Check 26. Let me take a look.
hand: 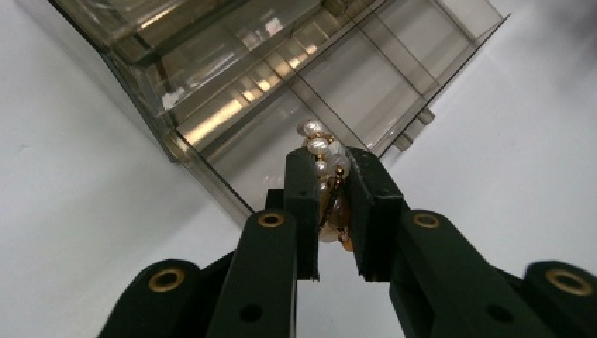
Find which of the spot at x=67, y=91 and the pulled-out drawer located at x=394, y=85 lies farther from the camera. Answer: the pulled-out drawer located at x=394, y=85
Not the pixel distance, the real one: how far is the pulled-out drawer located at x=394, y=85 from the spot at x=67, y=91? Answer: 19.6cm
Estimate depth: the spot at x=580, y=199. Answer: 22.6cm
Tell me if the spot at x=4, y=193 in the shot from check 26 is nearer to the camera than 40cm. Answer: yes
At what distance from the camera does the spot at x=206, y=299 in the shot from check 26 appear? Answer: 6.5cm
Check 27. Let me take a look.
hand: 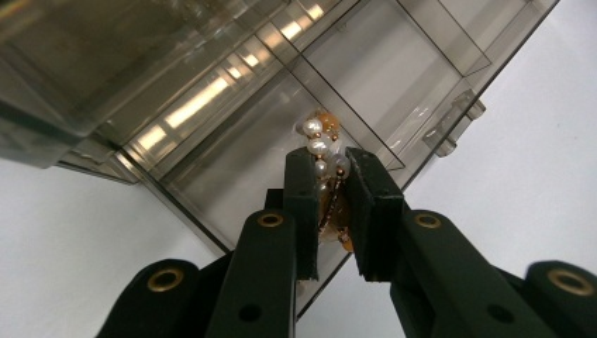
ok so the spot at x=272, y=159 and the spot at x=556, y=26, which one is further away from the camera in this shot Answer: the spot at x=556, y=26
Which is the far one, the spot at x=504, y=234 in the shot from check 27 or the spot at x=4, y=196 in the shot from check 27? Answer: the spot at x=504, y=234 in the shot from check 27
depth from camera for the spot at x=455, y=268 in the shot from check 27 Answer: 6.0cm
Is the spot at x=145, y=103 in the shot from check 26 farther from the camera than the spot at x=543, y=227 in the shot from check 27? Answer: no
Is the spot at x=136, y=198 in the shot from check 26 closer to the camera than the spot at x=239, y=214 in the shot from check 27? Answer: no
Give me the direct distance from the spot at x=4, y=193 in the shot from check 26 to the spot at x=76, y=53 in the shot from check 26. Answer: 8.1cm
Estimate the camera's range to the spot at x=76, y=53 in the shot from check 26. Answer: 16.7cm
